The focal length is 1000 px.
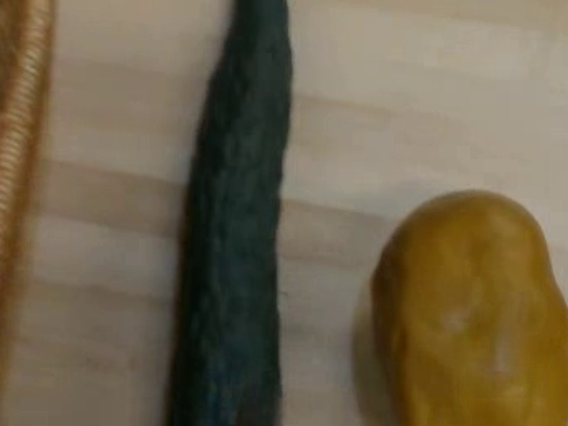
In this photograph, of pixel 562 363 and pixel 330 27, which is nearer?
pixel 562 363

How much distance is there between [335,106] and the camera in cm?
39.3

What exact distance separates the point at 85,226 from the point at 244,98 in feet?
0.253

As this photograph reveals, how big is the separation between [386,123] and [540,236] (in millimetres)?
94

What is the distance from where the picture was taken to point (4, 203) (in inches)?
11.75

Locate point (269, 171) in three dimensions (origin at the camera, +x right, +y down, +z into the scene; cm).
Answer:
(-0.5, -1.5, 35.1)

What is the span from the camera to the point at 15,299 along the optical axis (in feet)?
1.192

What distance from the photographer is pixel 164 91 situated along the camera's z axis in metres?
0.401

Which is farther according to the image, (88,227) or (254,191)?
(88,227)

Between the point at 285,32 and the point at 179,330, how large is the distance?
0.129 metres

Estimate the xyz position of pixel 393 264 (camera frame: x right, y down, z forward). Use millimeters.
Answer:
(35, 16, 316)

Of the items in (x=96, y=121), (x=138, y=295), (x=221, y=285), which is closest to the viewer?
(x=221, y=285)

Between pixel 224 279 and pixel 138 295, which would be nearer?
pixel 224 279

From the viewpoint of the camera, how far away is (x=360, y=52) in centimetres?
40.4

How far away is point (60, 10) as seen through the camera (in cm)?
42.2

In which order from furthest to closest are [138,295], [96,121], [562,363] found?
[96,121], [138,295], [562,363]

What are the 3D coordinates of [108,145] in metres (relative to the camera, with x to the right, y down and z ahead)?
(-0.068, -0.026, 0.391)

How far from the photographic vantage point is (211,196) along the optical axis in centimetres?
34.1

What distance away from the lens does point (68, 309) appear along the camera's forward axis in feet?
1.181

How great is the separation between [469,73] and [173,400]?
0.582 feet

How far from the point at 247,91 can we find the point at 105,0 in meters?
0.099

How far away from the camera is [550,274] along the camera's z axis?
30.9 centimetres

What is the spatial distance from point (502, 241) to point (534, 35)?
12.9 cm
